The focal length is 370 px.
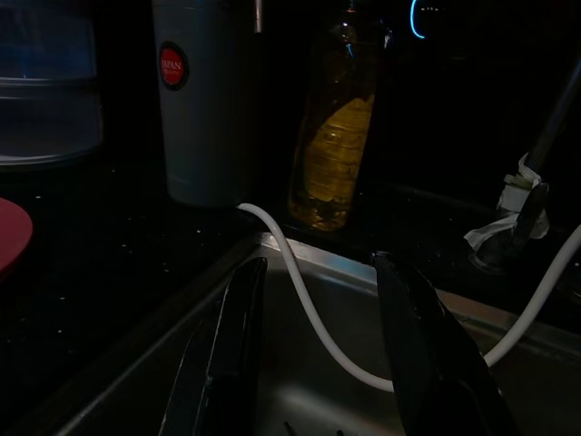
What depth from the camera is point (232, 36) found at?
14.41 inches

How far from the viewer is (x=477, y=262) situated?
0.410 m

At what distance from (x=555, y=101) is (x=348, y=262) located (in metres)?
0.249

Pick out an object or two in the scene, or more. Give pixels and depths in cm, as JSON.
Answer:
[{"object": "white hose", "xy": [308, 301], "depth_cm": 40.1}, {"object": "yellow soap bottle", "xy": [330, 155], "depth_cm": 43.1}, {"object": "grey flask", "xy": [201, 101], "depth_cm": 38.9}]

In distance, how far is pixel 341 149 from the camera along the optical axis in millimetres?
421

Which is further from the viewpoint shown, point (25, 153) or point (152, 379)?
point (25, 153)

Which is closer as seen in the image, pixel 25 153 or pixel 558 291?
pixel 558 291

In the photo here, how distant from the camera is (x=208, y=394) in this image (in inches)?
2.46

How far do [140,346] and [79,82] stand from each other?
0.378 m

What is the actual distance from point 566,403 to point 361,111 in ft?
1.157

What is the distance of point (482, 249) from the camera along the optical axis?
0.398 meters

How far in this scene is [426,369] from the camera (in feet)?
0.228

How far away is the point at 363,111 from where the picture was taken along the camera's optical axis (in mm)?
394

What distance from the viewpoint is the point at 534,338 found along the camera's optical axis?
1.180 feet

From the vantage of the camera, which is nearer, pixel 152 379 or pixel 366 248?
pixel 152 379

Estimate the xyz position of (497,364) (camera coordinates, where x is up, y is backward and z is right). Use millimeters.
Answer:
(-157, -370, 210)

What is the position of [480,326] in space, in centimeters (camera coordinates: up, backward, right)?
(-11.9, -37.3, 19.5)

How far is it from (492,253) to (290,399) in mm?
293
